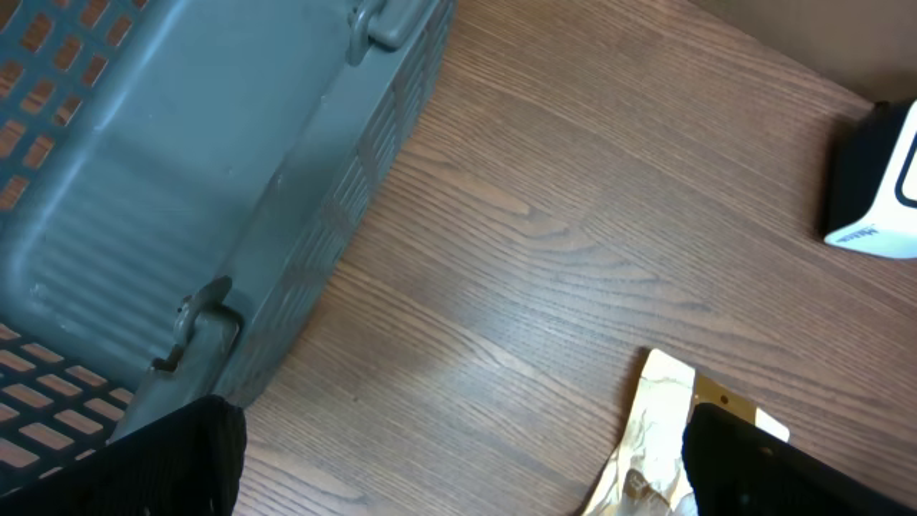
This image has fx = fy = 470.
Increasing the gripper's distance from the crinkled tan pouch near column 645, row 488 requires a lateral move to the left.
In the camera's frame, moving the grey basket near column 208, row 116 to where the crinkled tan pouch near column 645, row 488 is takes 37.5 cm right, 31.9 cm down and 0.3 cm forward.
